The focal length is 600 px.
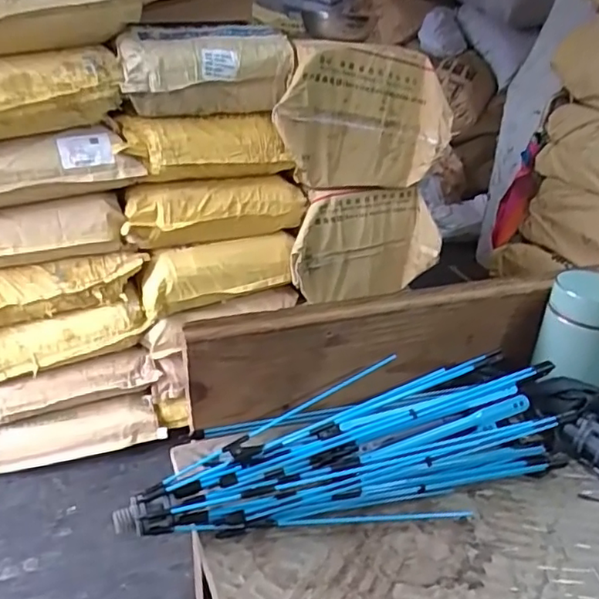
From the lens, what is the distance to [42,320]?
1.310m

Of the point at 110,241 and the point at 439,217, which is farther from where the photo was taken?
the point at 439,217

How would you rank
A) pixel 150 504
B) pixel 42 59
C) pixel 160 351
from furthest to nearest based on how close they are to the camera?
pixel 160 351
pixel 42 59
pixel 150 504

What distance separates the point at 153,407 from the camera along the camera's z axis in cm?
146.1

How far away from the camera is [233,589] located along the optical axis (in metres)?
0.353

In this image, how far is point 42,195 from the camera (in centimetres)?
120.8

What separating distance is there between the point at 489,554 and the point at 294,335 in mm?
197

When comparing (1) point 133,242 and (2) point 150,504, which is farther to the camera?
(1) point 133,242

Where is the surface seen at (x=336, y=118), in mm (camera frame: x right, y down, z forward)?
(82, -398, 1317)

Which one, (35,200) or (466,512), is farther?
(35,200)

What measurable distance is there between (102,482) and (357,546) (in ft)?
3.811

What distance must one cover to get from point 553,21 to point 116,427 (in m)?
1.870

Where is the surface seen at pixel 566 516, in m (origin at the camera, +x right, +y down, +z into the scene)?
(0.185, 0.151, 0.416)

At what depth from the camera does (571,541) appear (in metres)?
0.399

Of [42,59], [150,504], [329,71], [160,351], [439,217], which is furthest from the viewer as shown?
[439,217]

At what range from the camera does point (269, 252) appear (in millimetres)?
1444

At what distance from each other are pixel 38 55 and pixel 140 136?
22.8 cm

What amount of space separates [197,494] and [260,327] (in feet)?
0.411

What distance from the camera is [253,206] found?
137.2 centimetres

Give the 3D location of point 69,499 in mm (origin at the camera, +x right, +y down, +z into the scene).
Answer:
(-521, 453, 1354)

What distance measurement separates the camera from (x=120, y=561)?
4.005 ft

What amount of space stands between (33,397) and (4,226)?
390mm

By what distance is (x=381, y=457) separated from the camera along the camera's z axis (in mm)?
421
